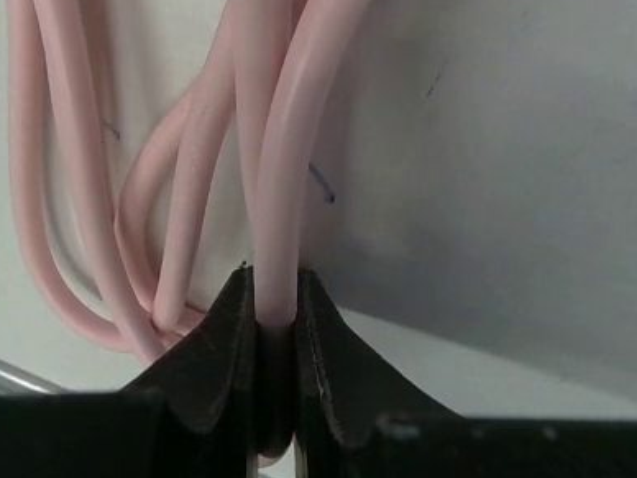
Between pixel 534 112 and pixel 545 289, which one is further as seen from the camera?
pixel 545 289

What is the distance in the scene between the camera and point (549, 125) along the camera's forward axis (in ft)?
0.34

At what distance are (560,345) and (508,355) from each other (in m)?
0.01

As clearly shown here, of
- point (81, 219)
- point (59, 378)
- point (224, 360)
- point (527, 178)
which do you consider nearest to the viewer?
point (224, 360)

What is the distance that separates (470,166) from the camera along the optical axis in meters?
0.11

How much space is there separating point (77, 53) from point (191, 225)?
42mm

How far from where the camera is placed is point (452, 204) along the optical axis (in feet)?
0.40

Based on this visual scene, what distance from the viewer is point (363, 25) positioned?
0.340 ft

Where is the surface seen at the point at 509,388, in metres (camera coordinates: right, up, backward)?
(0.042, -0.033, -0.148)

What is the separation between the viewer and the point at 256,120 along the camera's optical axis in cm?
10.4

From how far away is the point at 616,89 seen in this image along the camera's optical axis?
3.80 inches

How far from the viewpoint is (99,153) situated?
135mm

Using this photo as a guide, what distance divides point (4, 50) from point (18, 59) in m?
0.01

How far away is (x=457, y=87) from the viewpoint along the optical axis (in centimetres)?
10.5

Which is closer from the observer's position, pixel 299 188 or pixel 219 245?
pixel 299 188

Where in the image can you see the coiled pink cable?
[279, 99]

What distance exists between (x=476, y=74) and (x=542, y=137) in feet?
0.05

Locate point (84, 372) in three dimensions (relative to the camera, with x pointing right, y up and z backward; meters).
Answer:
(-0.080, -0.046, -0.220)
